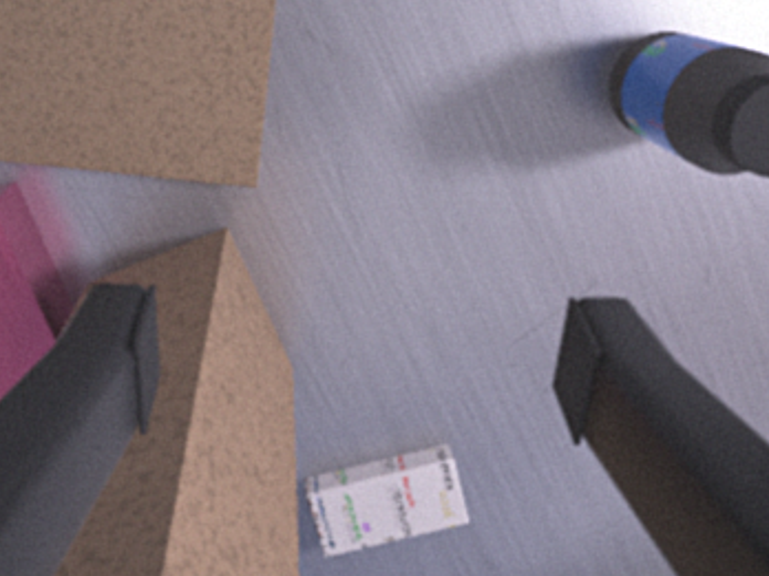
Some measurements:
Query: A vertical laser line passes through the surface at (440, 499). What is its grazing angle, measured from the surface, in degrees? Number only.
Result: 90
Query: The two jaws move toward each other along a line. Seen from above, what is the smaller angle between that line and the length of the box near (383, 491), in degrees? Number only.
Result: 16
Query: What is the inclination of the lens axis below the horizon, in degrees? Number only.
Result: 68
